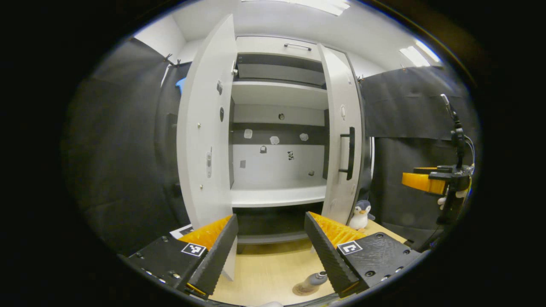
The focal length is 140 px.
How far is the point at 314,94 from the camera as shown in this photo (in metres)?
0.47

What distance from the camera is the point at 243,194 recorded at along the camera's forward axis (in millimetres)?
480

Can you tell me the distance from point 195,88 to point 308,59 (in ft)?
1.52

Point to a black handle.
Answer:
(351, 154)

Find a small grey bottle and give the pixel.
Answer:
(315,279)

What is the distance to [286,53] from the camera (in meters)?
0.36

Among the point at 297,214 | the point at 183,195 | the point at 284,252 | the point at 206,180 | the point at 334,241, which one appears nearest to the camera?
the point at 334,241

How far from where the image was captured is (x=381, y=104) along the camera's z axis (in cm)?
74.1

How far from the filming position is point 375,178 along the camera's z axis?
2.834 feet

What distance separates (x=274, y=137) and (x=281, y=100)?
0.665 feet

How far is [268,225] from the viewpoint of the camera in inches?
20.45

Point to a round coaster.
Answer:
[301, 291]

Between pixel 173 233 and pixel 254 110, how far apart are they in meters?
0.81

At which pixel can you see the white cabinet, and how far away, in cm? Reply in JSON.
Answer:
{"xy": [277, 196], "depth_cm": 46.6}

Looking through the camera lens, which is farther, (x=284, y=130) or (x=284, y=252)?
(x=284, y=130)

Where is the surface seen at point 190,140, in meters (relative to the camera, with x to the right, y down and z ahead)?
(-0.101, -0.021, 0.145)

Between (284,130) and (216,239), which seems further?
(284,130)

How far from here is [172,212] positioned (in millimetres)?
743

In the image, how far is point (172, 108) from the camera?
734 mm

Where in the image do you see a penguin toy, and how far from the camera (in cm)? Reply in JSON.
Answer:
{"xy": [361, 215], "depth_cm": 51.9}

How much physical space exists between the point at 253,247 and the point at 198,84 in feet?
2.24

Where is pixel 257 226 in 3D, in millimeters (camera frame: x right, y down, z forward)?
(-63, 346, 510)
